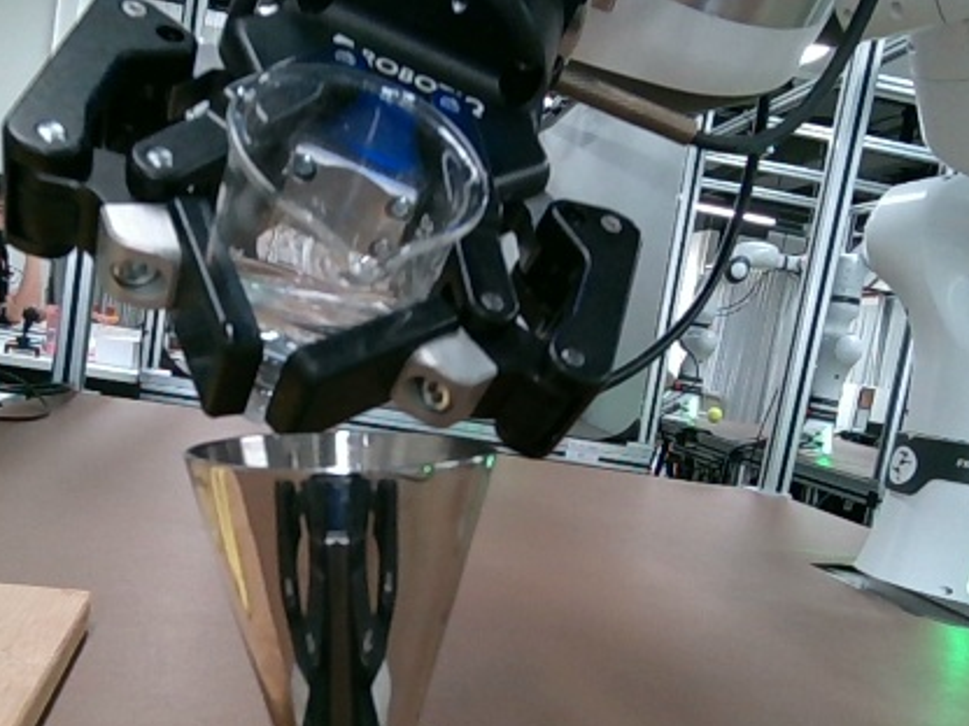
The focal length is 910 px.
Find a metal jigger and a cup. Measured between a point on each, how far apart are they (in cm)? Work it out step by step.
Metal jigger: at (341, 529), depth: about 11.9 cm
Cup: at (352, 187), depth: about 19.8 cm
Gap across the image: about 6.8 cm
Depth gap = 19.8 - 11.9 = 7.9 cm
Distance = sqrt(gap across the image^2 + depth gap^2) = sqrt(6.8^2 + 7.9^2) = 10.4 cm
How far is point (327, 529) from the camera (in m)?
0.119
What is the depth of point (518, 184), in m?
0.232
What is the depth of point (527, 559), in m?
0.759
